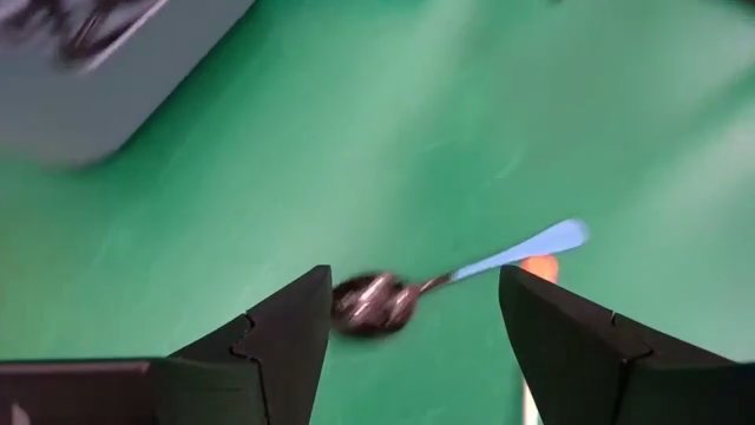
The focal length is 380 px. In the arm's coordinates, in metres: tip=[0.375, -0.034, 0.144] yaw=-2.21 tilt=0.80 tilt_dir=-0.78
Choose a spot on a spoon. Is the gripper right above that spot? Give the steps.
Spoon: pixel (375, 300)
Where the gripper would land: (370, 338)
Error right in the picture ≈ 0.002 m
Error up in the picture ≈ 0.019 m
Picture right, in the arm's axes = (cos(yaw), sin(yaw)) = (cos(-2.21), sin(-2.21)) = (-0.597, -0.803)
Picture up, in the arm's axes = (-sin(yaw), cos(yaw)) = (0.803, -0.597)
Move = error right × picture right + error up × picture up = 0.002 × (-0.597, -0.803) + 0.019 × (0.803, -0.597) = (0.014, -0.013) m
Goal = tip + move = (0.375, -0.034) + (0.014, -0.013) = (0.389, -0.047) m
Distance to move = √(0.014² + (-0.013)²) = 0.019 m
Lined up (within 0.02 m)? 0.019 < 0.02, so yes
